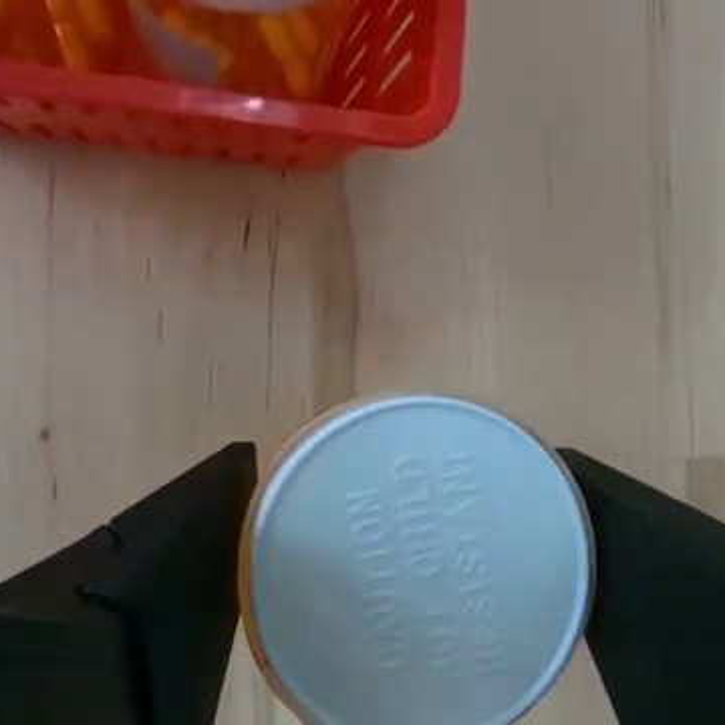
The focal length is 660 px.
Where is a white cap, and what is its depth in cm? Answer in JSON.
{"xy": [415, 587], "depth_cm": 8.2}
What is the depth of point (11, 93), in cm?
9.3
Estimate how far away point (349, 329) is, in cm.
15.0
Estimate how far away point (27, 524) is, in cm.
13.6
